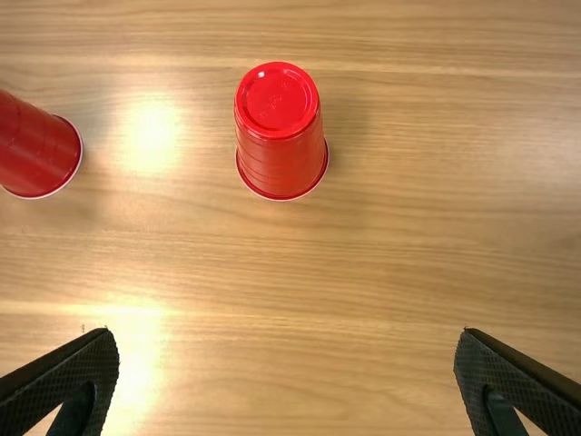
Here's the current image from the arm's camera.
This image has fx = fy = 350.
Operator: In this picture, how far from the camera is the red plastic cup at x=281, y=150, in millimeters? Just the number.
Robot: 266
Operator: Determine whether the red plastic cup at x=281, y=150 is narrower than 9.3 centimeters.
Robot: yes
